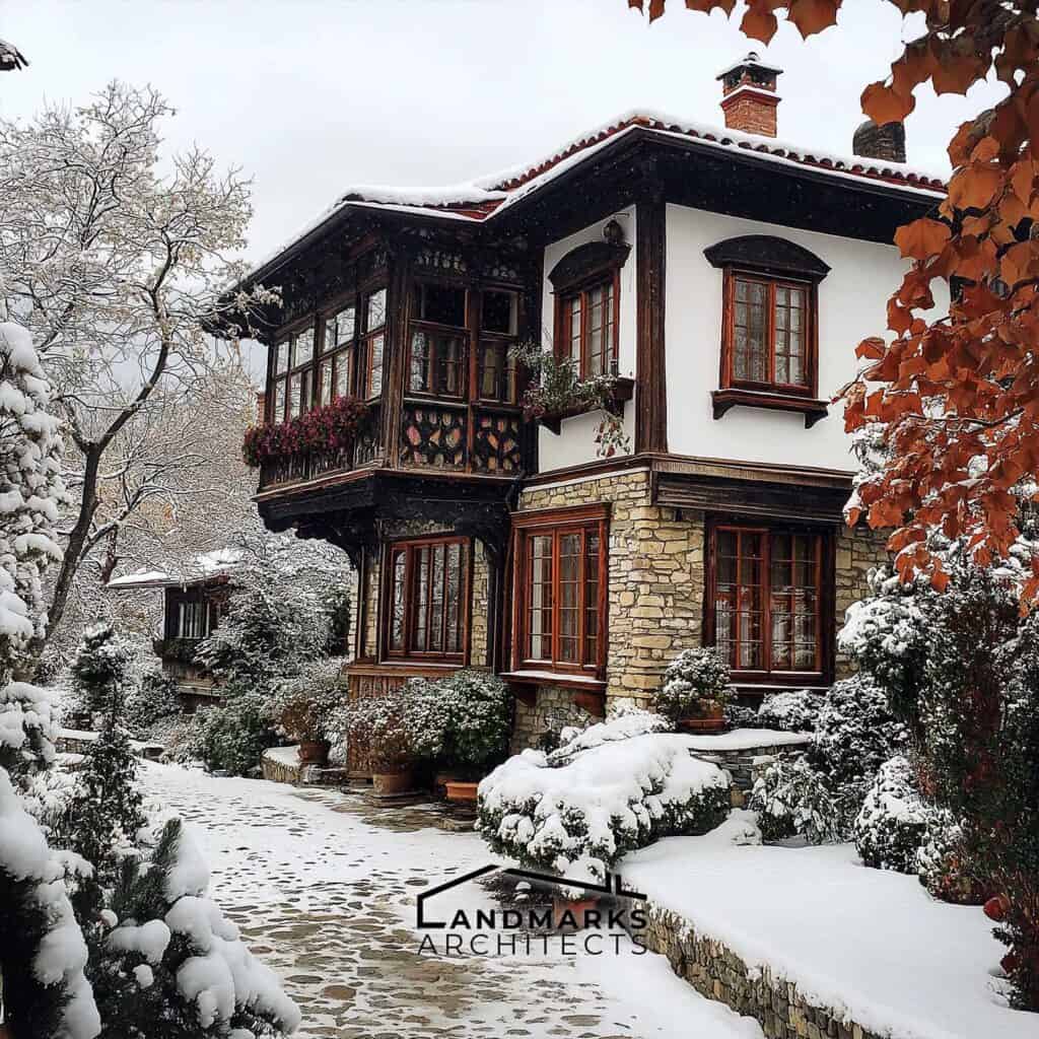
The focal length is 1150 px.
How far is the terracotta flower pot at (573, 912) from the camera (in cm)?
831.2
